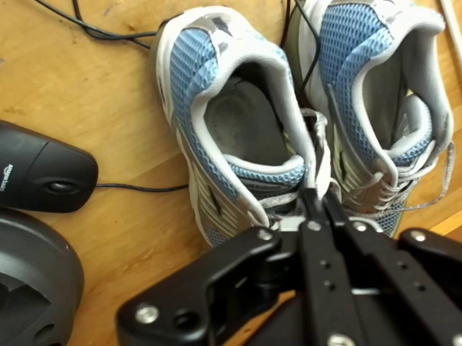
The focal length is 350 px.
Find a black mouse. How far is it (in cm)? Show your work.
Position in the image: (12, 163)
Edge pixels: (4, 207), (24, 128)
Apparent size = √((24 − 4)² + (207 − 128)²) = 81 px
Real size ≈ 6.0 cm
Distance from the camera = focal length × real size / apparent size = 350 × 6.0 / 81 = 25.9 cm
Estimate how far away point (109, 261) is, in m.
0.339
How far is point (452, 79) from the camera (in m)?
0.366
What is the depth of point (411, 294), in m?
0.085
